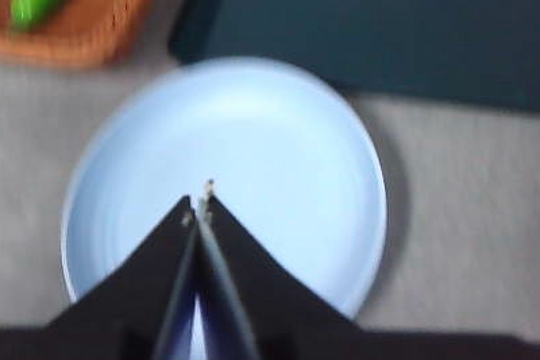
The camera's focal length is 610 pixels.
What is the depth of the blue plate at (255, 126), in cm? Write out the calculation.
True size ≈ 19.7 cm
Edges: (74, 173), (383, 191)
Size in pixels = √((383 − 74)² + (191 − 173)²) = 310 px
Distance = focal length × true size / size in pixels = 610 × 19.7 / 310 = 38.8 cm
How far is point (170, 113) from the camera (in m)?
0.417
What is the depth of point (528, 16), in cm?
36.4
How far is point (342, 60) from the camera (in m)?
0.399
